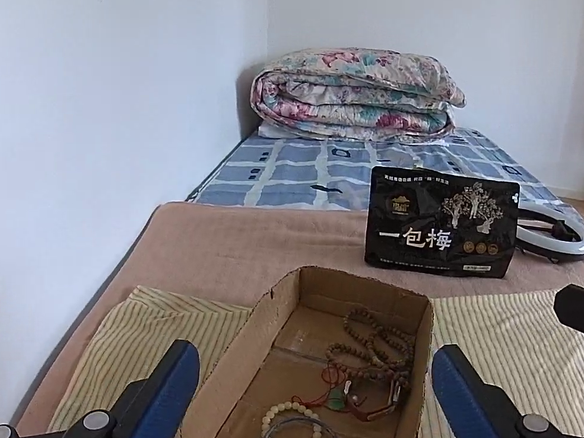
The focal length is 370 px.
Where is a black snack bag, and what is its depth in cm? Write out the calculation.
Pixel: (440, 223)
Edge pixels: (435, 274), (447, 174)
Apparent span = sqrt((447 - 435)^2 + (274 - 174)^2) = 101 px
Real span: about 15.2 cm
Distance from the camera = focal length * real span / apparent span = 370 * 15.2 / 101 = 55.7 cm
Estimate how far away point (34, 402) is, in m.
0.30
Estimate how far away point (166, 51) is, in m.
0.61
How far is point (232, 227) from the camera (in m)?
0.64
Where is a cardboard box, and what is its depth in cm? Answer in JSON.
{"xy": [275, 359], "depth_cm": 38.5}
